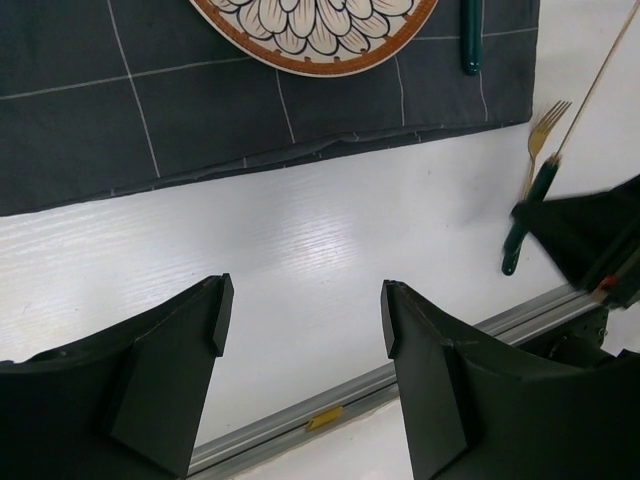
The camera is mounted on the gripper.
The distance between the lens and the spot at pixel column 370, row 216 is 35.4 cm.
Looking through the camera, the spot at pixel column 390, row 400 is about 43.2 cm away.
The estimated distance from the spot at pixel column 173, row 64 to the spot at pixel column 488, row 282 is 38.3 cm.
Relative to the camera, the spot at pixel column 479, row 185 sits at a depth of 39.7 cm.
Looking at the spot at pixel column 155, row 384 and the spot at pixel column 488, row 282, what sits nearer the lens is the spot at pixel column 155, row 384.
The camera sees the spot at pixel column 398, row 101 at a depth of 31.2 cm.
The spot at pixel column 173, row 64 has a depth from the camera of 24.6 cm.
